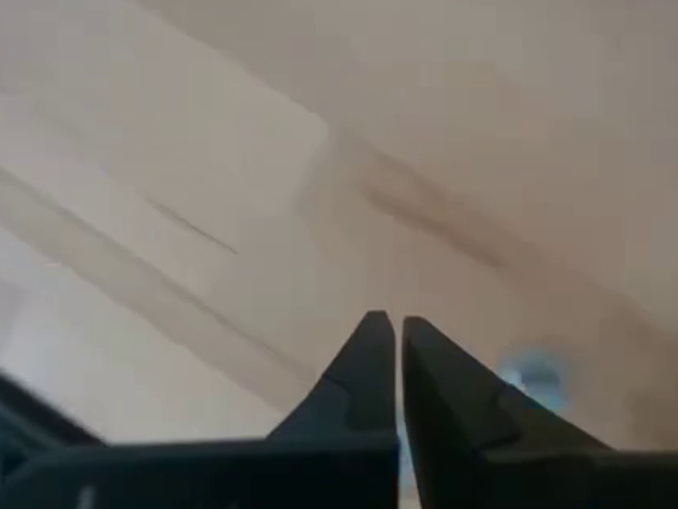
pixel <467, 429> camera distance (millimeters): 68
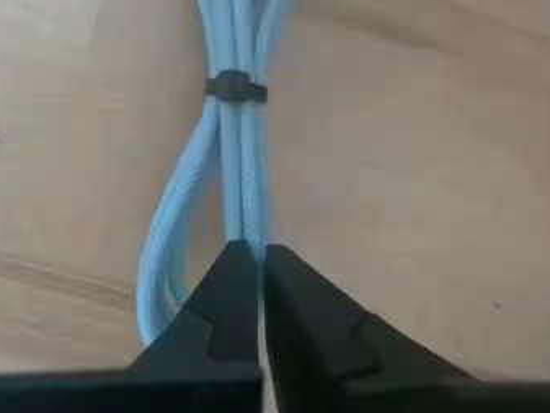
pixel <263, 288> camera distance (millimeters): 90
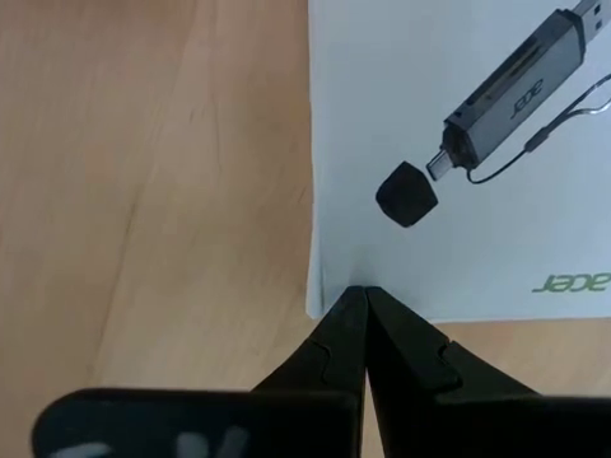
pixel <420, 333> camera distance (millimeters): 75
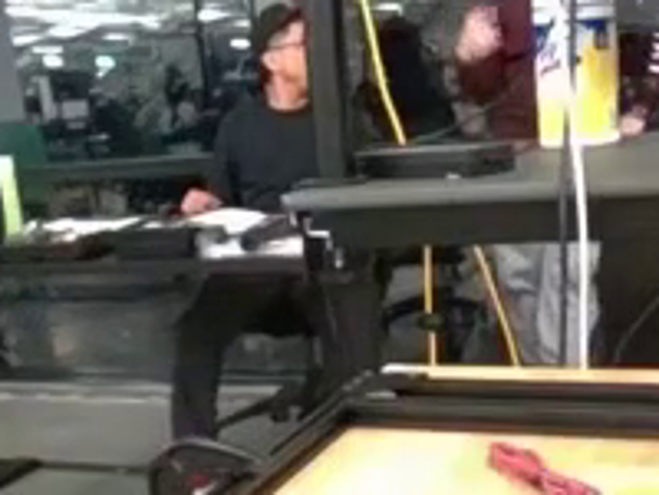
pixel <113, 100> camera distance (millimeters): 3946
